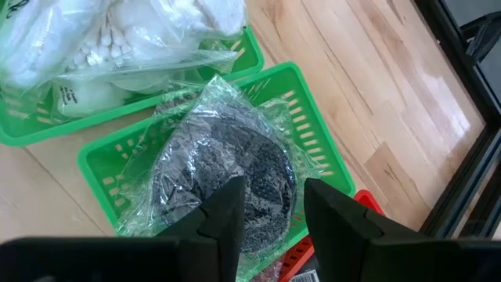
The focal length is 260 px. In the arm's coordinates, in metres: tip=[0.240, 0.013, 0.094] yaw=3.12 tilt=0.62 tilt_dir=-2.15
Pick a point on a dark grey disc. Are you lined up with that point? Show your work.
Dark grey disc: pixel (227, 164)
Spot straight below the gripper: (215, 184)
Gap right in the picture: about -0.010 m (measured in the arm's xy plane; from this camera angle, the point appears right of the landing spot)
Gap up in the picture: about 0.011 m
Picture right, in the arm's axes = (cos(yaw), sin(yaw)) = (cos(3.12), sin(3.12)) = (-1.000, 0.022)
Picture up, in the arm's axes = (-sin(yaw), cos(yaw)) = (-0.022, -1.000)
Move = gap right * picture right + gap up * picture up = -0.010 * (-1.000, 0.022) + 0.011 * (-0.022, -1.000) = (0.010, -0.011) m
New position = tip + move = (0.240, 0.013) + (0.010, -0.011) = (0.250, 0.002) m
Length of the move = sqrt(0.010^2 + (-0.011)^2) = 0.015 m
Lined up (within 0.02 m)? 0.015 < 0.02, so yes
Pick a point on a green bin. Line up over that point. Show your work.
Green bin: pixel (102, 169)
Spot straight below the gripper: (215, 184)
Gap right in the picture: about -0.075 m
Gap up in the picture: about 0.007 m
Picture right, in the arm's axes = (cos(yaw), sin(yaw)) = (cos(3.12), sin(3.12)) = (-1.000, 0.022)
Picture up, in the arm's axes = (-sin(yaw), cos(yaw)) = (-0.022, -1.000)
Move = gap right * picture right + gap up * picture up = -0.075 * (-1.000, 0.022) + 0.007 * (-0.022, -1.000) = (0.075, -0.009) m
New position = tip + move = (0.240, 0.013) + (0.075, -0.009) = (0.315, 0.004) m
Length of the move = sqrt(0.075^2 + (-0.009)^2) = 0.076 m
Lined up to begin with (within 0.02 m)? 0.076 >= 0.02, so no
